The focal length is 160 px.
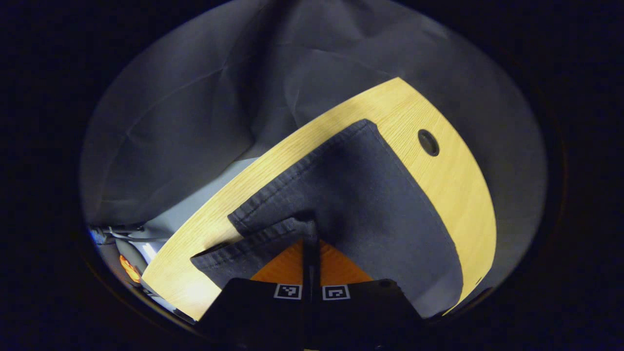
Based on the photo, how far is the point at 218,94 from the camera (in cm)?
35.3

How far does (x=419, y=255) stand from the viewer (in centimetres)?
15.6

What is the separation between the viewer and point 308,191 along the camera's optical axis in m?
0.161

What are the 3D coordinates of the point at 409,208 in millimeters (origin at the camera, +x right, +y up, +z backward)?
(129, -44, -171)

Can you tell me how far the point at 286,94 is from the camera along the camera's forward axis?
530mm

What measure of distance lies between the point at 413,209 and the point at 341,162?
12.3 centimetres

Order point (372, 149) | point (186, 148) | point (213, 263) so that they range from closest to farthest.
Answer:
point (213, 263), point (372, 149), point (186, 148)

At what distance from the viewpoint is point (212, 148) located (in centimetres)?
60.1

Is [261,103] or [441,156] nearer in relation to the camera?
[441,156]

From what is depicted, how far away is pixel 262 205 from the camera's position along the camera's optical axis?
0.151m

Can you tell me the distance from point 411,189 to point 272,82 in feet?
1.828

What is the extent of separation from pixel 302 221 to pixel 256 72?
0.516 metres

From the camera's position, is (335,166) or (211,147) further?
(211,147)

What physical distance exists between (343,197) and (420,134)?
184 millimetres

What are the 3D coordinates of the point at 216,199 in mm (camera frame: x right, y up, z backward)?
(-104, -26, -149)

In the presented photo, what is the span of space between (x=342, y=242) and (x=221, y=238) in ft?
0.437

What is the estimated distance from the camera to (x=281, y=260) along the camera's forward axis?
0.102 metres

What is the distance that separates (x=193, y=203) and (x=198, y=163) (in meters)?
0.499

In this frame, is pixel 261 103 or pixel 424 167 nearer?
pixel 424 167

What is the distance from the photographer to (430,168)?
0.625ft

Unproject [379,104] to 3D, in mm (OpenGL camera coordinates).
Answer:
(108, 133, -203)

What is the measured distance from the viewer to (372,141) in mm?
182

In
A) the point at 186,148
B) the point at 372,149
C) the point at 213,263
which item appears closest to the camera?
the point at 213,263
